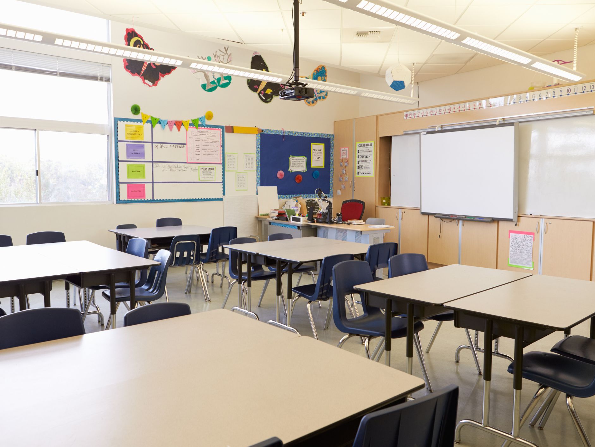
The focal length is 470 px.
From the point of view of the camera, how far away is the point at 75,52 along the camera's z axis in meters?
6.43

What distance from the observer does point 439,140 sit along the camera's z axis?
7244mm

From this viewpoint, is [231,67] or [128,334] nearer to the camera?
[128,334]

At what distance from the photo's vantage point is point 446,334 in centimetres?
428

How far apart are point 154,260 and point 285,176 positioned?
16.6ft

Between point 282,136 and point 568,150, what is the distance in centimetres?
462

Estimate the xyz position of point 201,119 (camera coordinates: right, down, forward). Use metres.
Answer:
(-1.58, -1.69, 7.62)

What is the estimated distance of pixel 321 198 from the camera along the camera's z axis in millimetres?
8867

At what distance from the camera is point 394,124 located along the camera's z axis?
315 inches

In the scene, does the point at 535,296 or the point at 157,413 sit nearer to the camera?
the point at 157,413

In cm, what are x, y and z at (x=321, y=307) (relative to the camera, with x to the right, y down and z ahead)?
(27, 94, 528)

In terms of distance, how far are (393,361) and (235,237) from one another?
9.61 ft

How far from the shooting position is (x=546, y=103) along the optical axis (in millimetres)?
6079

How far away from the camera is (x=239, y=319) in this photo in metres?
2.31

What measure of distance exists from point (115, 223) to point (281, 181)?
311 centimetres

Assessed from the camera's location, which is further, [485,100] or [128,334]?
[485,100]

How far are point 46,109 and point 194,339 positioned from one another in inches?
223

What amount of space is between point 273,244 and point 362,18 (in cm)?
282

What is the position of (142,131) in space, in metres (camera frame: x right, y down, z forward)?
(-2.35, -1.40, 7.06)

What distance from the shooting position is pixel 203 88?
7.61 metres

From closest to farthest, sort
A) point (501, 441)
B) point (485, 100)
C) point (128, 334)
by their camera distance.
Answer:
point (128, 334) < point (501, 441) < point (485, 100)

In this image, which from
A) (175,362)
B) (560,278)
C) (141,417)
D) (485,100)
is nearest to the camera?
(141,417)

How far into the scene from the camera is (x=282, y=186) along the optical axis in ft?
28.7
